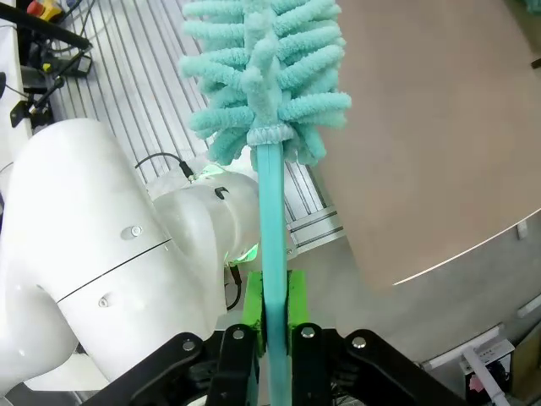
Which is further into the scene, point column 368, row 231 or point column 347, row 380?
Point column 368, row 231

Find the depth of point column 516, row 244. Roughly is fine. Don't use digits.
One hundred one centimetres

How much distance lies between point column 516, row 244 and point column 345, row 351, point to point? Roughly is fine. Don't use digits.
One hundred thirty-nine centimetres

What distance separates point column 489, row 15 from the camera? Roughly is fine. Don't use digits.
Twenty-nine centimetres

